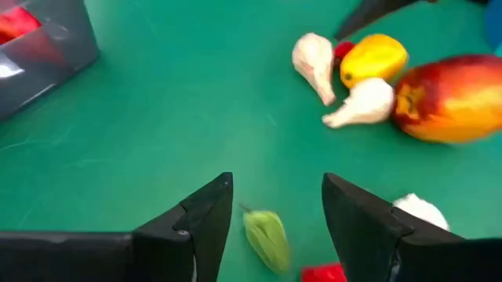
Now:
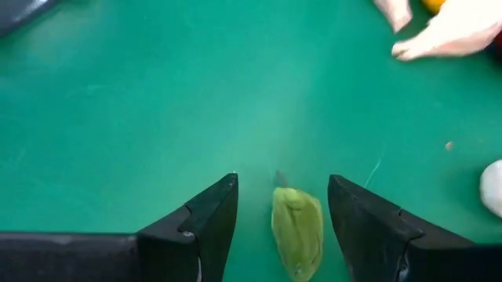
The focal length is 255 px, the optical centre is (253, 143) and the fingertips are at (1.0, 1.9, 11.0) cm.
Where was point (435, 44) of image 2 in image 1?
[351, 117]
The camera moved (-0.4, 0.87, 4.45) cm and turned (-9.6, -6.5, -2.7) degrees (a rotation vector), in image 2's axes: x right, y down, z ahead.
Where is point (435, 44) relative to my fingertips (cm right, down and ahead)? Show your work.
Match in image 1: (351, 117)
Lens distortion: small
Without the rotation = (351, 117) rotated by (9.6, 6.5, 2.7) degrees = (392, 76)
Parallax in x = 392 − 435 = -43 px
Pixels from centre = 392 − 253 = 139 px
Depth = (focal length × move right − pixels from centre × move ahead) ÷ parallax = (255 × (-0.4) − 139 × 4.45) ÷ (-43) = (-102 − 618.55) ÷ (-43) = -720.55 ÷ (-43) = 16.8 cm
Right of the camera ≈ 12.2 cm
Down from the camera ≈ -6.7 cm
Offset = (right, down, depth) − fingertips = (12.2, -6.7, 16.8) − (1.0, 1.9, 11.0) = (11.2, -8.6, 5.8) cm
Is that point where the fingertips would close? no
